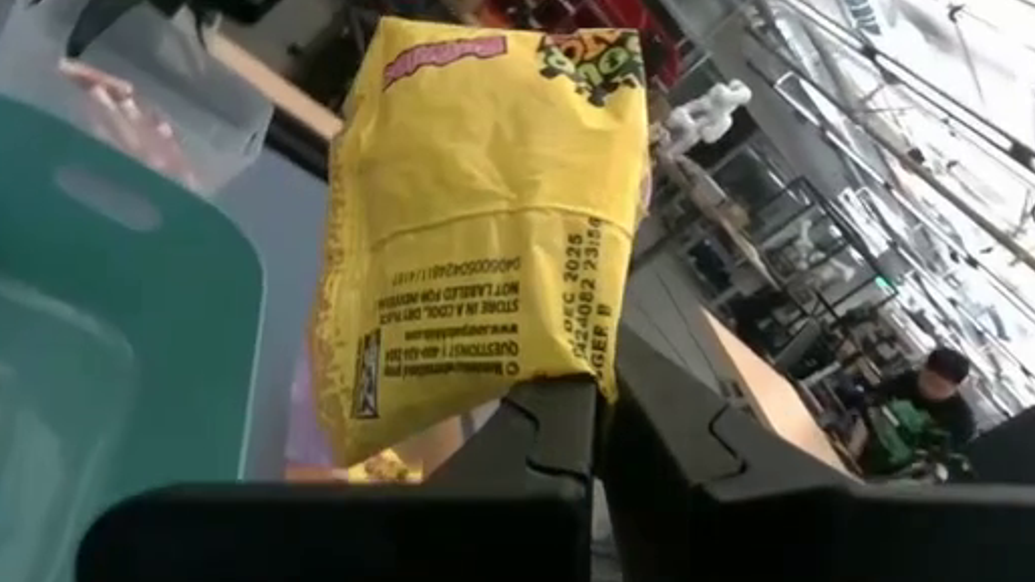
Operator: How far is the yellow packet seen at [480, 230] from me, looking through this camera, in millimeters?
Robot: 93
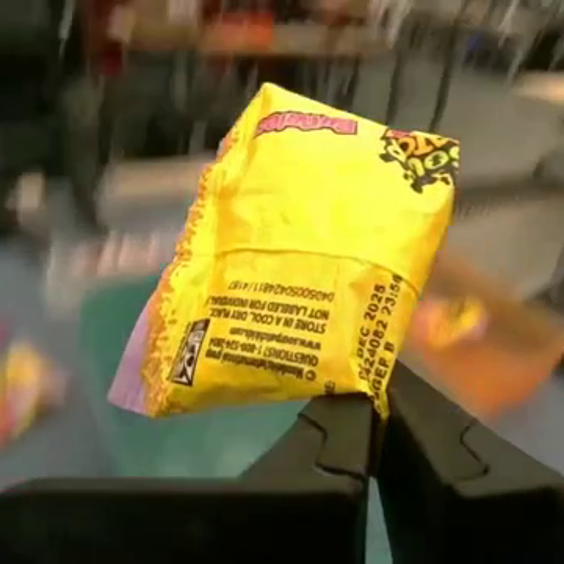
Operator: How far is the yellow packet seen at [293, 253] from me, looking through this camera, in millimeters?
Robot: 93
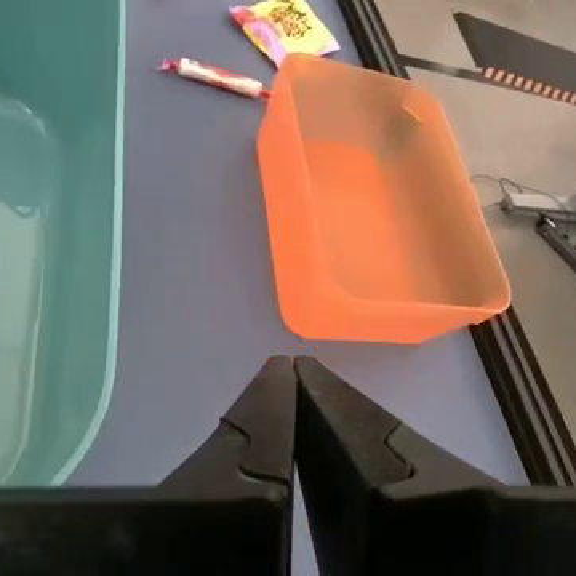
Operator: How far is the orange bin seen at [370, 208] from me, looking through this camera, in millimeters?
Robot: 391
